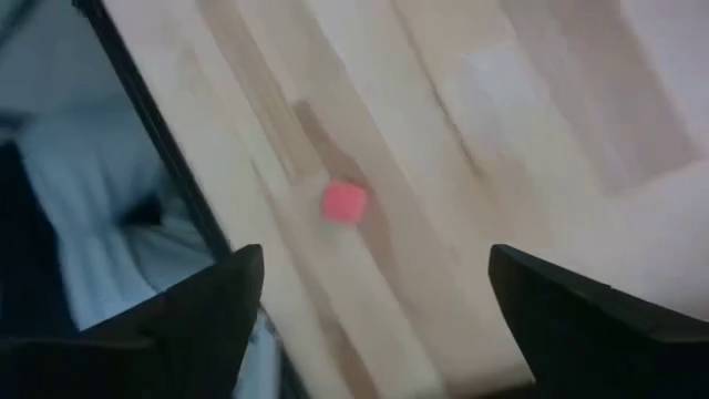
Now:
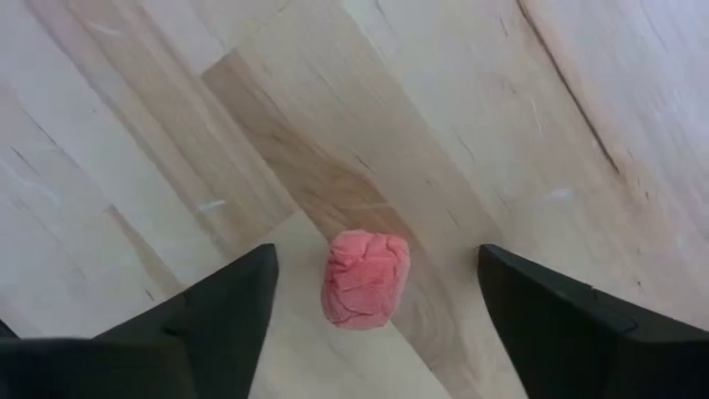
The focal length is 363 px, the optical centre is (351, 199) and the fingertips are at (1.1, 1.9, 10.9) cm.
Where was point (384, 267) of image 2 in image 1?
[353, 200]
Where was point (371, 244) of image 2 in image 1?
[347, 186]
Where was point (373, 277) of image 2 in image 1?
[348, 203]
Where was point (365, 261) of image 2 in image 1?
[345, 196]
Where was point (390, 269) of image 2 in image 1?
[355, 201]
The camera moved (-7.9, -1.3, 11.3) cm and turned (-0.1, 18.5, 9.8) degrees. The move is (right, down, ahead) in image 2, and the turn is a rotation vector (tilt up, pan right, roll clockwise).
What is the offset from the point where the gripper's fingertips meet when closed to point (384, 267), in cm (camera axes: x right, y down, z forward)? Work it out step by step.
Same point in image 1: (353, 200)
Lens distortion: small
With the camera's turn undone = (353, 200) rotated by (0.1, -18.5, -9.8) degrees = (232, 209)
Disparity in x = 232 - 384 = -152 px
Pixels from centre = 232 - 351 = -119 px
Depth = (focal length * move right - pixels from centre * move ahead) / disparity = (363 * (-7.9) - (-119) * 11.3) / (-152) = (-2867.7 - (-1344.7)) / (-152) = -1523 / (-152) = 10.0 cm
Right of the camera = (x - centre x) * depth / focal length = (384 - 351) * 10.0 / 363 = 0.9 cm
Down from the camera = (y - centre y) * depth / focal length = (267 - 199) * 10.0 / 363 = 1.9 cm
Offset = (right, down, depth) - fingertips = (0.9, 1.9, 10.0) - (1.1, 1.9, 10.9) = (-0.2, 0.0, -0.9) cm
Between the fingers? yes
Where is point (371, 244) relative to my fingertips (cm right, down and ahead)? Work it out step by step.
Same point in image 1: (347, 186)
Lens distortion: small
With the camera's turn undone = (347, 186) rotated by (0.1, -18.5, -9.8) degrees = (223, 196)
Disparity in x = 223 - 371 = -148 px
Pixels from centre = 223 - 351 = -128 px
Depth = (focal length * move right - pixels from centre * move ahead) / disparity = (363 * (-7.9) - (-128) * 11.3) / (-148) = (-2867.7 - (-1446.4)) / (-148) = -1421.3 / (-148) = 9.6 cm
Right of the camera = (x - centre x) * depth / focal length = (371 - 351) * 9.6 / 363 = 0.5 cm
Down from the camera = (y - centre y) * depth / focal length = (244 - 199) * 9.6 / 363 = 1.2 cm
Offset = (right, down, depth) - fingertips = (0.5, 1.2, 9.6) - (1.1, 1.9, 10.9) = (-0.6, -0.7, -1.3) cm
Between the fingers? maybe
